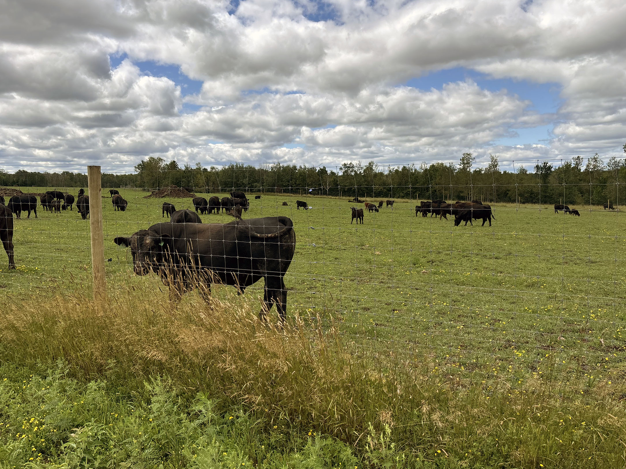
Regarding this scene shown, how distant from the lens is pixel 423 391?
10.9ft

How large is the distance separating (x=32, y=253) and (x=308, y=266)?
1055cm

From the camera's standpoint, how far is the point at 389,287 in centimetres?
1009

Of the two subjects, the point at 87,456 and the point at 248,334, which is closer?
the point at 87,456

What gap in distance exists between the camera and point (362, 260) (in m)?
13.7

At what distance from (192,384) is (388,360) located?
1.97 metres

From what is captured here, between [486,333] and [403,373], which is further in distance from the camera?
[486,333]

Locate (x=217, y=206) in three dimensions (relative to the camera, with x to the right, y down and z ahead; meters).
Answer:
(-8.64, -2.59, 34.13)

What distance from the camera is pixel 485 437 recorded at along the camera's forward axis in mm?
2929

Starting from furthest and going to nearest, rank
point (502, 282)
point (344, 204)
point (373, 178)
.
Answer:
point (344, 204) → point (502, 282) → point (373, 178)

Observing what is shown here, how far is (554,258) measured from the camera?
1427 cm

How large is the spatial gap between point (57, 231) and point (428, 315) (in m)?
17.3

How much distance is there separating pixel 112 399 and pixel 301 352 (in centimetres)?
192

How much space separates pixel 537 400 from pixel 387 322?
420 centimetres

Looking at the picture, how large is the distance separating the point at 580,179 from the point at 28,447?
7.76 meters

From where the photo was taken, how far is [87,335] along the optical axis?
4.52 metres

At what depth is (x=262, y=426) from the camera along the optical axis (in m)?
3.26

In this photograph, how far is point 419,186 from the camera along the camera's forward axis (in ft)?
17.4

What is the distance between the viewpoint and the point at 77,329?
4.59 m

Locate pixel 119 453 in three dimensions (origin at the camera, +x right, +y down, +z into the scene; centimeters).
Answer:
(-151, 171, 298)

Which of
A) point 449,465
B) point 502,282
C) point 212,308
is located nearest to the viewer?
point 449,465

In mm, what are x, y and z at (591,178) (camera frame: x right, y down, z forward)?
(3840, -777, 5101)

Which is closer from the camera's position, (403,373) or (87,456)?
(87,456)
